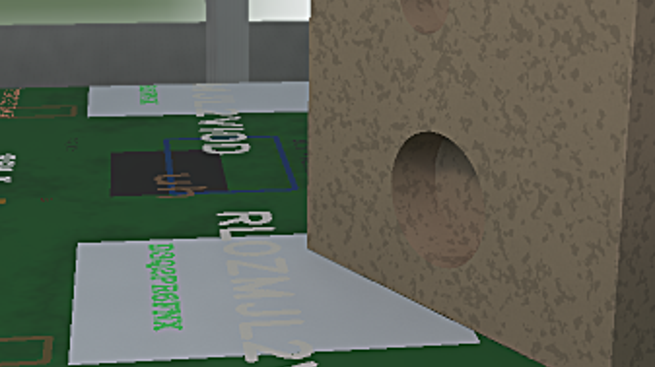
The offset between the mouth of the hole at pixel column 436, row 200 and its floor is 1.6 cm.
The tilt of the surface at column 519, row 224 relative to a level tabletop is 90 degrees.
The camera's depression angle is 19 degrees.
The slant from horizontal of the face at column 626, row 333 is 90 degrees.
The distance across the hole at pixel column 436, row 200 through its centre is 3.7 cm.
